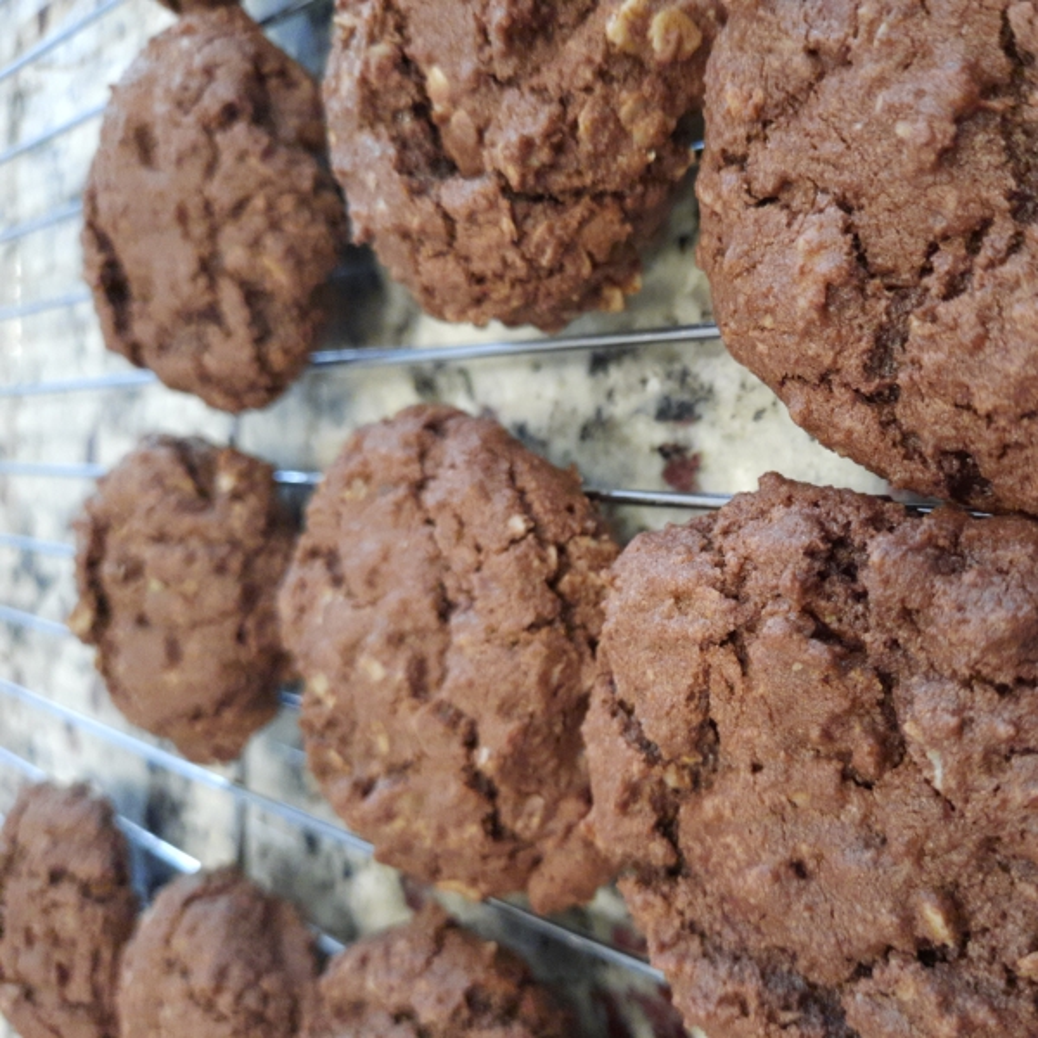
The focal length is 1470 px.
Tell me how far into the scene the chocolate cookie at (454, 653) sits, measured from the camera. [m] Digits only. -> 0.18
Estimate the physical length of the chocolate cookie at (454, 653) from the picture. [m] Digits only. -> 0.06
